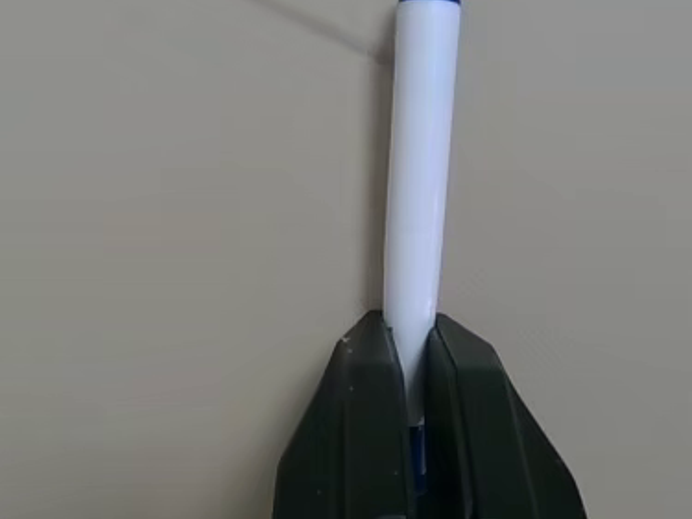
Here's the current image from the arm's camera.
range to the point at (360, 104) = 13.5 cm
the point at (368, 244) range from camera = 13.9 cm
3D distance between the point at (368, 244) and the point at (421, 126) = 2.7 cm
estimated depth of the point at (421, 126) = 12.1 cm
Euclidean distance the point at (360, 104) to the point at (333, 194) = 1.7 cm
